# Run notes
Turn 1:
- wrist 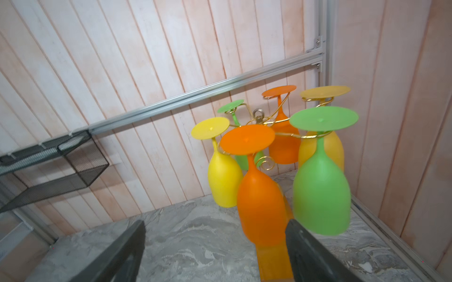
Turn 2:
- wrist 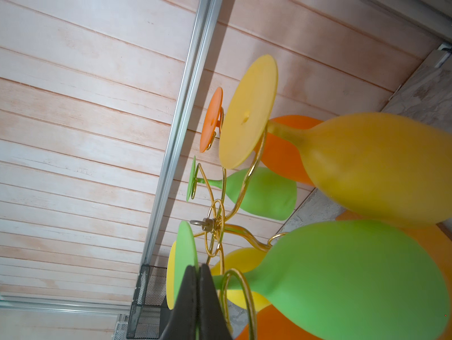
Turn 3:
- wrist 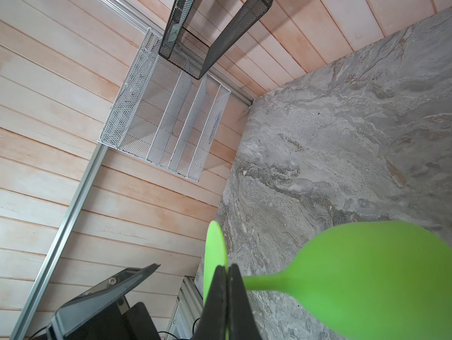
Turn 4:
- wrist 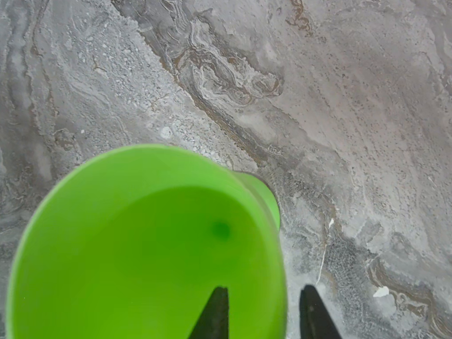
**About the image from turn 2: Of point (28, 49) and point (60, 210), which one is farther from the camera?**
point (60, 210)

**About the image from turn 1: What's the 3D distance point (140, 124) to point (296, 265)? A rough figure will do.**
approximately 57 centimeters

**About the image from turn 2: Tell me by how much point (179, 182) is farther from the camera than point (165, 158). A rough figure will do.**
approximately 11 centimeters

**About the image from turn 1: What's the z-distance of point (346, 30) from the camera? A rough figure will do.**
approximately 39 centimeters

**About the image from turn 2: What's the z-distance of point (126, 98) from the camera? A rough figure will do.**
approximately 34 centimeters

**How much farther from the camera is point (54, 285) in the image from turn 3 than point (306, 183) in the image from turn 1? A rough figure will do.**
33 centimeters

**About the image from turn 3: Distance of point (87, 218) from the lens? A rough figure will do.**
approximately 59 centimeters

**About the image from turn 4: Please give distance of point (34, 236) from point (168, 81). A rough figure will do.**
approximately 20 centimeters

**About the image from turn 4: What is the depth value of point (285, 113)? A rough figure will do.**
approximately 25 centimeters

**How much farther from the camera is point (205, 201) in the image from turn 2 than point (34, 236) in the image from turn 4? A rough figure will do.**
44 centimeters

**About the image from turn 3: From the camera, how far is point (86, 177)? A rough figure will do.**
approximately 56 centimeters

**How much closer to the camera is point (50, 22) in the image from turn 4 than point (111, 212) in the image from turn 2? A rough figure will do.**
22 centimeters

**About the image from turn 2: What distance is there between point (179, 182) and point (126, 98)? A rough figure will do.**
approximately 23 centimeters

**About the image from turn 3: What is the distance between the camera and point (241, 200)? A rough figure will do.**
approximately 62 centimeters

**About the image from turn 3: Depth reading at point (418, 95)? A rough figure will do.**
approximately 31 centimeters

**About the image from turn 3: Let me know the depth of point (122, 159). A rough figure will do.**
approximately 63 centimeters

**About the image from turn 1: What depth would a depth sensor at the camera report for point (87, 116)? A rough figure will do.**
approximately 53 centimeters

